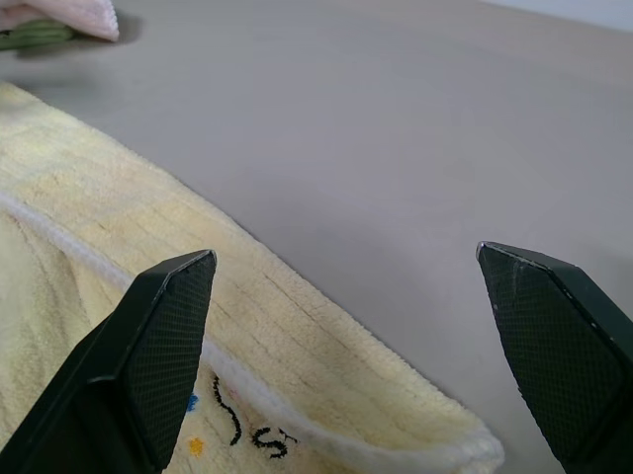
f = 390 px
> Depth of the surface at (534,404) from the viewer in millimeters? A rough figure will do. Number only.
78
> Can you see whether the surface at (336,428) or the surface at (54,392) is farther from the camera?
surface at (336,428)
> how far away is the surface at (54,392) from the surface at (467,425)
In millimeters, please. A rough figure will do. Number only.
132
> Let me know the depth of the surface at (467,425). In millimeters, please. A rough figure will do. Number only.
139
